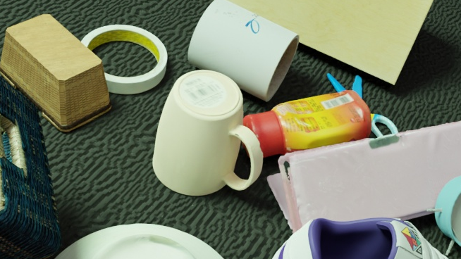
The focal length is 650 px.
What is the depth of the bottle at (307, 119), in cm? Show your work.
Opposite edges: (253, 133), (370, 111)
Actual span ≈ 12.5 cm
Span in the image = sqrt((370 - 253)^2 + (133 - 111)^2) = 119 px
Depth = focal length * actual span / span in the image = 650 * 12.5 / 119 = 68.3 cm
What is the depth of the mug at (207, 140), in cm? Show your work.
Opposite edges: (205, 70), (205, 195)
Actual span ≈ 11.9 cm
Span in the image = 195 - 70 = 125 px
Depth = focal length * actual span / span in the image = 650 * 11.9 / 125 = 61.9 cm
